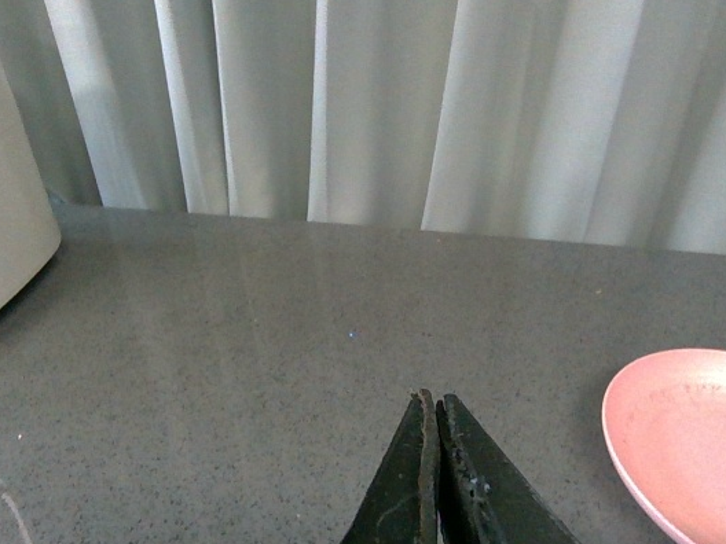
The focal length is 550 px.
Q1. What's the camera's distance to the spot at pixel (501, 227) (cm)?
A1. 72.8

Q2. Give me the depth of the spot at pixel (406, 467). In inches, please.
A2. 3.0

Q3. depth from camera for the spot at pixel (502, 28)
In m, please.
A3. 0.587

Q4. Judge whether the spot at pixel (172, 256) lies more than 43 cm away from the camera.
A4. yes

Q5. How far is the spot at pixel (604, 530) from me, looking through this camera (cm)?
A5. 33.3

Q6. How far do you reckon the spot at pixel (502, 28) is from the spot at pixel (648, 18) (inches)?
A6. 5.7

